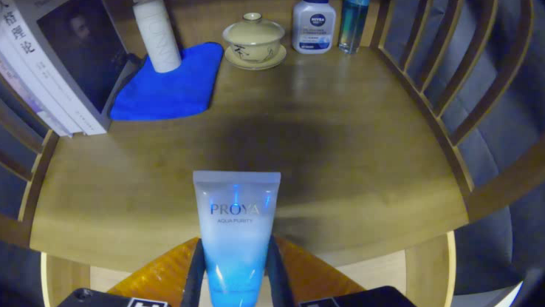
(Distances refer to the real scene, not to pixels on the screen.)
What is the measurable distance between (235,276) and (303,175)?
13.5 centimetres

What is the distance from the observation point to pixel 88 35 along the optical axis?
0.19 metres

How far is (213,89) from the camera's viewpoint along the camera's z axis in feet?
0.97

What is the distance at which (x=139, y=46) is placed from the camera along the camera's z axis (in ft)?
0.99

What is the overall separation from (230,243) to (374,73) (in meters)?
0.34

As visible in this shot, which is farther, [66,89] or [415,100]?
[415,100]

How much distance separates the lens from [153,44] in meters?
0.26

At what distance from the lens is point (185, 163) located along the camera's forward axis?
0.764 ft

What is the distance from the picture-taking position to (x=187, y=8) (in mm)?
262

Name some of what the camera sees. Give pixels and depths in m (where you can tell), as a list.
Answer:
- lidded ceramic cup [253,37]: 0.264 m
- folded blue cloth [170,87]: 0.275 m
- open drawer [424,276]

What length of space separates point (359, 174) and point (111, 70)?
35.4 cm

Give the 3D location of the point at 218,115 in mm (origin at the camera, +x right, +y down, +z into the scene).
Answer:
(-63, -51, 271)

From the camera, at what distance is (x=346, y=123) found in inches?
10.53

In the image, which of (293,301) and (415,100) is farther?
(415,100)

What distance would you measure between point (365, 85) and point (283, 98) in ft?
0.41

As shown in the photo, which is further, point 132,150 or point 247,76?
point 247,76

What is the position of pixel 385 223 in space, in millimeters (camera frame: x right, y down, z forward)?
(111, 76, 201)

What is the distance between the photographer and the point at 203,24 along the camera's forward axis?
0.969 ft
